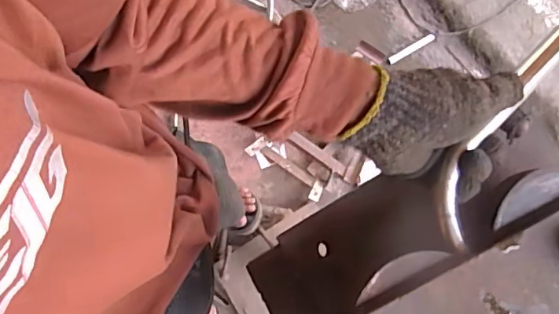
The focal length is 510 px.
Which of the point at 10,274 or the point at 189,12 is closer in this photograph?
the point at 10,274

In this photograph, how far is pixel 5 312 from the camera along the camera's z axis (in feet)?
0.670

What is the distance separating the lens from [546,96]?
1.524m

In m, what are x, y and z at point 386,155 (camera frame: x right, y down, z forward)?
(0.076, -0.002, 0.368)

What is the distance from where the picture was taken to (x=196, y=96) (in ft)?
1.182

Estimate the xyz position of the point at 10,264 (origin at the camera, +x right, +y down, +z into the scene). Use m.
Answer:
(-0.101, 0.040, 0.193)

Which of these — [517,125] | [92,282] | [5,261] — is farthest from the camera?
[517,125]

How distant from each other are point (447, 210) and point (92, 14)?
10.91 inches

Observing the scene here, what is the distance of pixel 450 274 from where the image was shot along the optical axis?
0.356 m

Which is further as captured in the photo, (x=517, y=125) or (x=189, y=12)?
(x=517, y=125)

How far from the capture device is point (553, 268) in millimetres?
366

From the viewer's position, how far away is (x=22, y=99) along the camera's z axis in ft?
0.576

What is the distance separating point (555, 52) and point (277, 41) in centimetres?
23.6

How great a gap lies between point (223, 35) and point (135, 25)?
2.23 inches

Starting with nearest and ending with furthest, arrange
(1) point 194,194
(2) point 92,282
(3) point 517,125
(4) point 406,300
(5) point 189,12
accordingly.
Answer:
1. (2) point 92,282
2. (5) point 189,12
3. (4) point 406,300
4. (3) point 517,125
5. (1) point 194,194

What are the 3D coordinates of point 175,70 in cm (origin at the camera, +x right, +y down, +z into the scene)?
(-7.0, -5.9, 33.7)

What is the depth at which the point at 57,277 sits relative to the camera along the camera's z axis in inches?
9.06

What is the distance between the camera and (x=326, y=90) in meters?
0.344

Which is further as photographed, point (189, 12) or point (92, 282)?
point (189, 12)

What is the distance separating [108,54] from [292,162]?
3.438 feet

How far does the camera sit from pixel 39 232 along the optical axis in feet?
0.657

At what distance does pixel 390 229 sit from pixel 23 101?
32.5 centimetres

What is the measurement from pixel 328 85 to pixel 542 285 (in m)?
0.202
